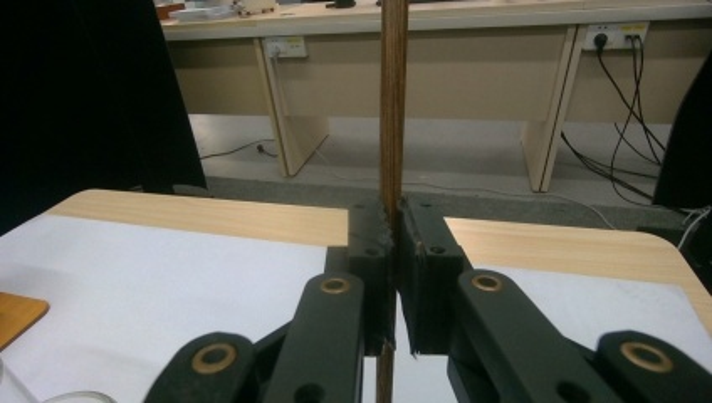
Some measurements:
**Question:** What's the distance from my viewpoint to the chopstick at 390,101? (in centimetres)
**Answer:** approximately 8.2 cm

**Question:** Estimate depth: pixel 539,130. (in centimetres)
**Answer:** approximately 158.6 cm

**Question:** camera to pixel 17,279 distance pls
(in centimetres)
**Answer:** approximately 38.0 cm

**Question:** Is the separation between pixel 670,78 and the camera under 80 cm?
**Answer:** no

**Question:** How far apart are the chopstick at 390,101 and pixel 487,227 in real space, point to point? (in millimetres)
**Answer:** approximately 366 mm

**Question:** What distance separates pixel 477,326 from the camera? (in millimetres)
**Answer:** approximately 62 mm

